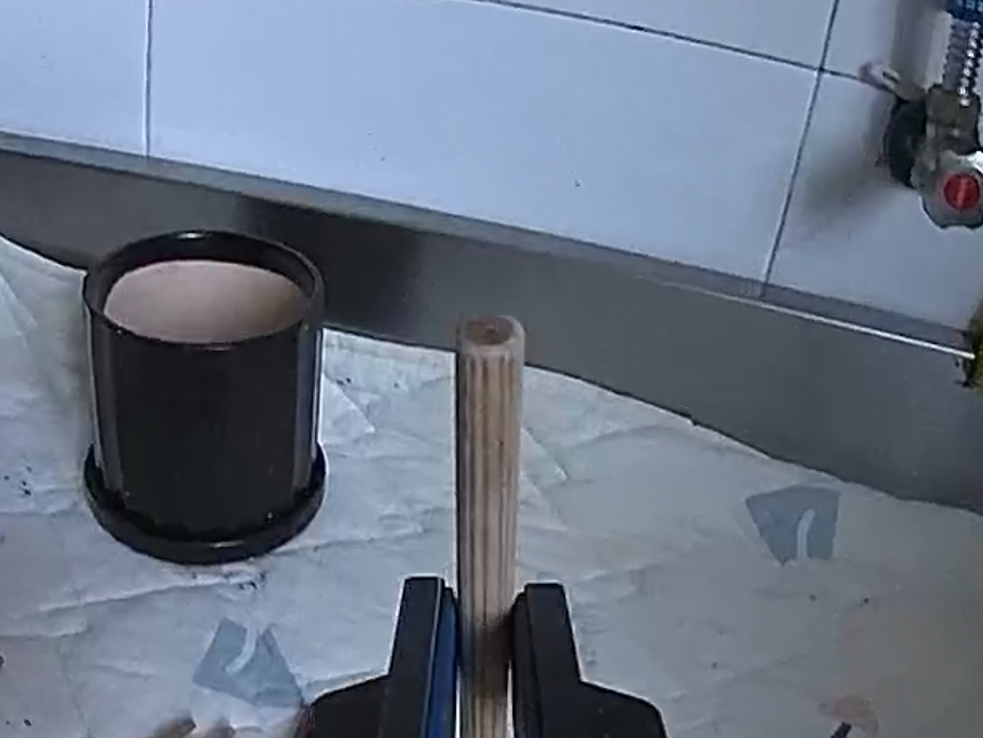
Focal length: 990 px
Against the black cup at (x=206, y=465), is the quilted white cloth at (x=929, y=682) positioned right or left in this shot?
right
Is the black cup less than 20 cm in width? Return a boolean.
true
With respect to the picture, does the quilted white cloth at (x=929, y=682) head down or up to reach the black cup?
up
